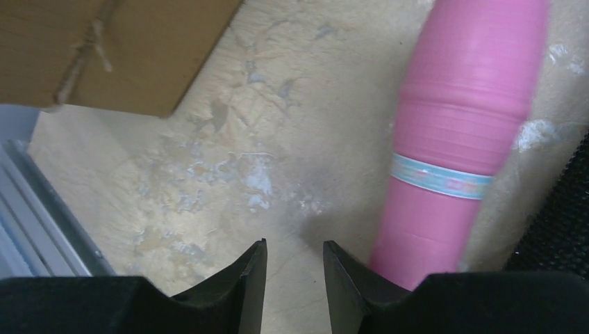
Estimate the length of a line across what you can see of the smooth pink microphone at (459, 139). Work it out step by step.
True size ≈ 3.9 cm
Endpoints: (395, 124), (509, 152)
Apparent size = sqrt((509 - 395)^2 + (152 - 124)^2) = 117 px
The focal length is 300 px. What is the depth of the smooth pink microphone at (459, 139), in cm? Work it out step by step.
Distance = focal length * true size / apparent size = 300 * 3.9 / 117 = 10.0 cm
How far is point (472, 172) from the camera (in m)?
0.102
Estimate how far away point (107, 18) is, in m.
0.128
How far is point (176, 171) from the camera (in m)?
0.212
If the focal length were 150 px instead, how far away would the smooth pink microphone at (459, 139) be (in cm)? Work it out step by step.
Distance = focal length * true size / apparent size = 150 * 3.9 / 117 = 5.0 cm
